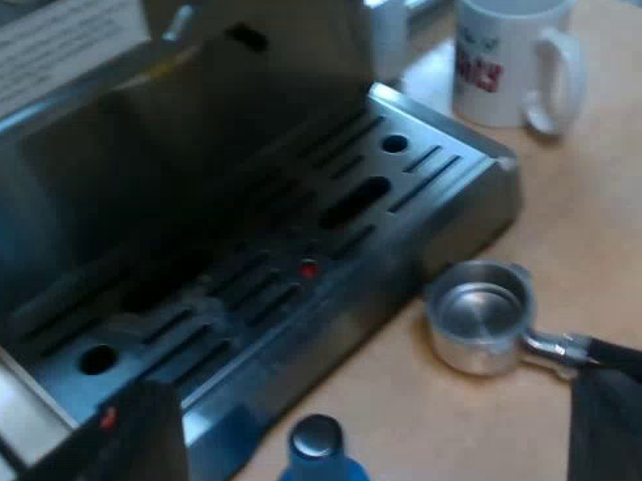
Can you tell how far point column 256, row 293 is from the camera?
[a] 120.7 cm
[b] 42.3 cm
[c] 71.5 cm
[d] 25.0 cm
b

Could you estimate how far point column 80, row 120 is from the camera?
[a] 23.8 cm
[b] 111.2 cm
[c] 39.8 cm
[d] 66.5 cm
c

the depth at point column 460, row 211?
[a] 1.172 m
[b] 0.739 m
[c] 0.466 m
c

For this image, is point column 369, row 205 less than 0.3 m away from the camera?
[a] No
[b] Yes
a

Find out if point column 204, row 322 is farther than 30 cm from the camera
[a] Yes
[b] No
a

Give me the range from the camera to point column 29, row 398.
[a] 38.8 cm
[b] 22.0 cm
a

